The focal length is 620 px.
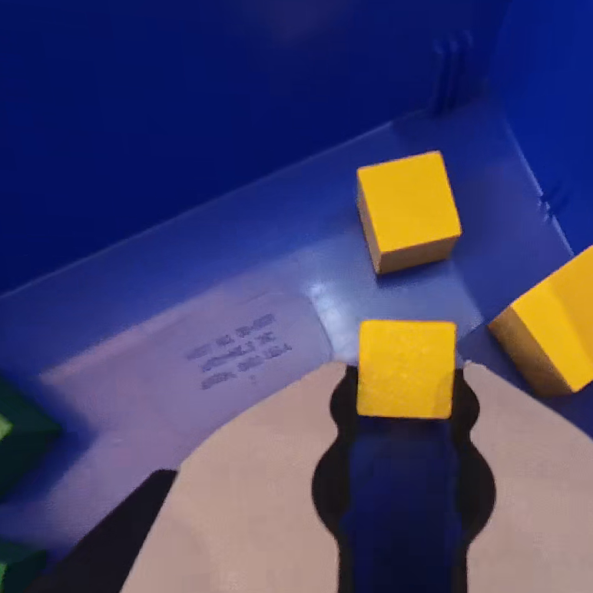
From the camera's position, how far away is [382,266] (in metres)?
0.156

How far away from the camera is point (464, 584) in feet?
0.224

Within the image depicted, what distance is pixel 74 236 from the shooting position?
0.163 meters

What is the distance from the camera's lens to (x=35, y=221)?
15.2 centimetres

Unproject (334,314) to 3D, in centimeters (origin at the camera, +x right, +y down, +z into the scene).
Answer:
(1.2, 0.7, 16.4)

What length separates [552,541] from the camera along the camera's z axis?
0.073 m

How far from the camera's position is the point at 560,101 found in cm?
14.6

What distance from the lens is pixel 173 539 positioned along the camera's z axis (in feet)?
0.266

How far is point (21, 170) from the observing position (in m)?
0.137

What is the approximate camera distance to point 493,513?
7.9cm
